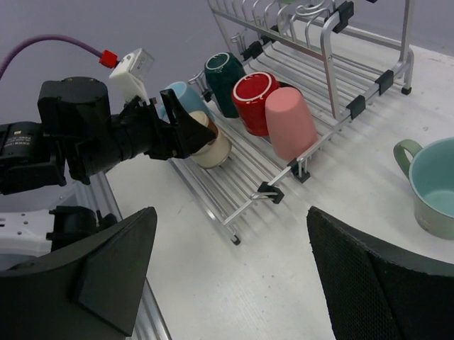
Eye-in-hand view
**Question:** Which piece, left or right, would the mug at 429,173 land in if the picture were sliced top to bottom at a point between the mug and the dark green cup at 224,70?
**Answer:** Right

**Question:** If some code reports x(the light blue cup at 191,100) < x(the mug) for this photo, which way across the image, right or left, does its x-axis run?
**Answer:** Right

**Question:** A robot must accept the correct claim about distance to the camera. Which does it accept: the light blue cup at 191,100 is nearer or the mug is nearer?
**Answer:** The mug is nearer

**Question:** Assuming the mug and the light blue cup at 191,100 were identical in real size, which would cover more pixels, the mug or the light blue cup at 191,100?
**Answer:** The mug

